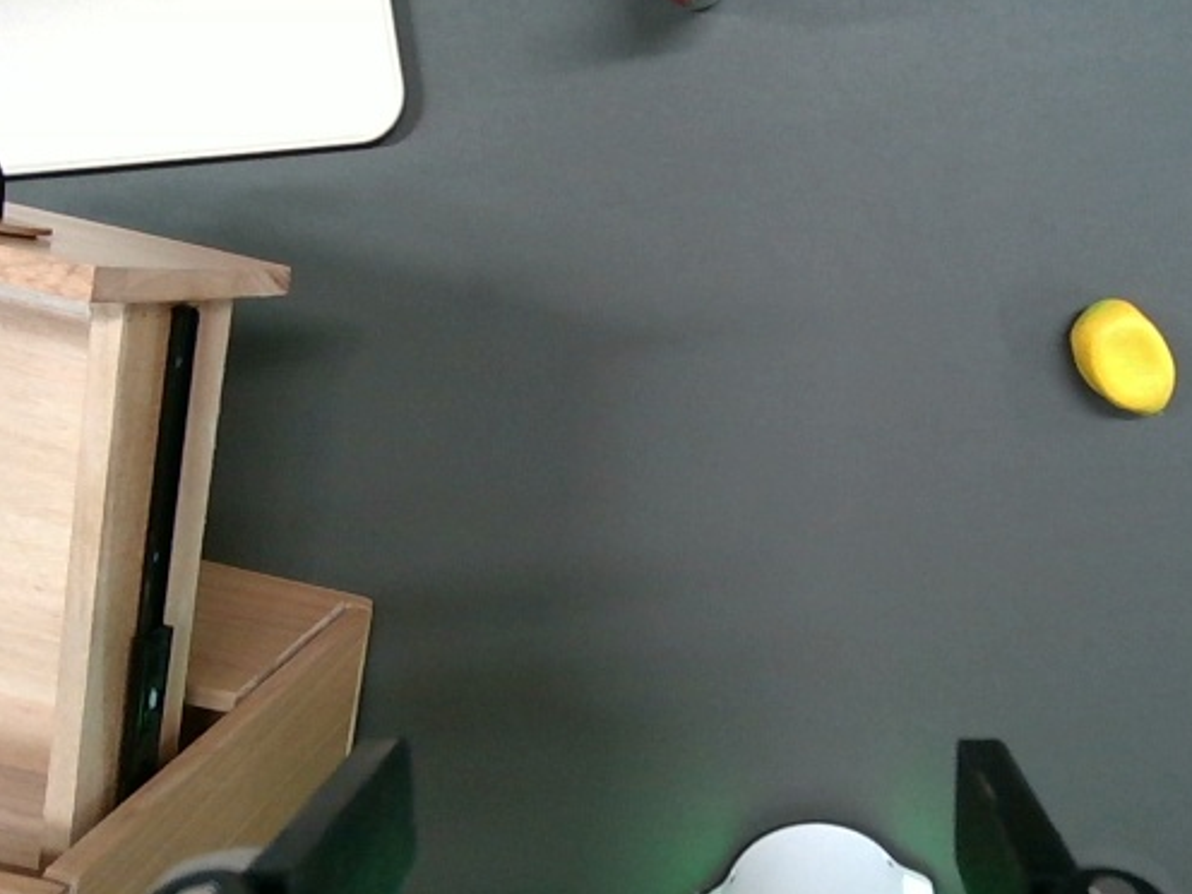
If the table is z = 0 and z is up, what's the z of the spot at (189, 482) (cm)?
around 21.8 cm

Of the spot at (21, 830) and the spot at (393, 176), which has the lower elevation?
the spot at (393, 176)

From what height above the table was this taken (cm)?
around 65.0 cm

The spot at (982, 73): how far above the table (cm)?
around 0.0 cm

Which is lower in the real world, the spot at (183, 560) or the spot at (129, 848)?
the spot at (183, 560)

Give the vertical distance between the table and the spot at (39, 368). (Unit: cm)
around 21.4 cm

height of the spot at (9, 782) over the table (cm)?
around 24.1 cm

